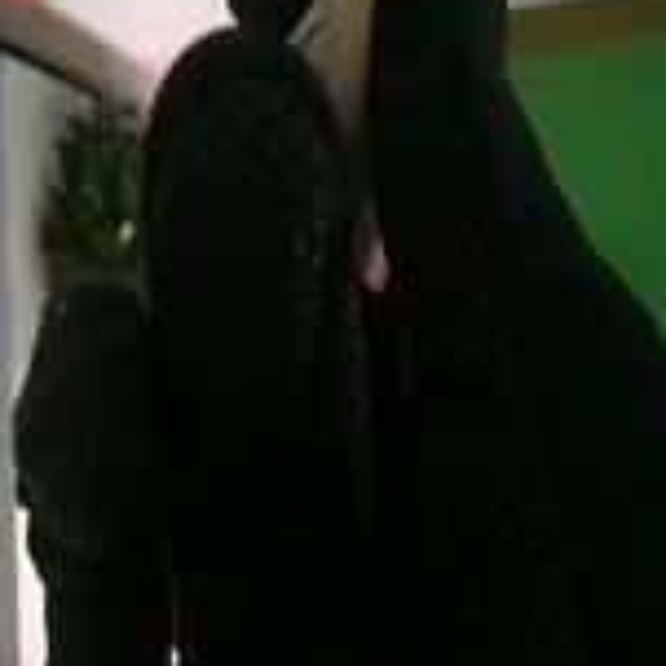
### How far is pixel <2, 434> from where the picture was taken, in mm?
About 2303mm.

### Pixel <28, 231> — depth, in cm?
About 236cm.

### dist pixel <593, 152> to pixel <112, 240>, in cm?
About 254cm.

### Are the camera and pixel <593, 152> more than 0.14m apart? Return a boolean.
True

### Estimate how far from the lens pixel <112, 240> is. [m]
About 2.50m.

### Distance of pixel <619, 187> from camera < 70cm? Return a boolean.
True

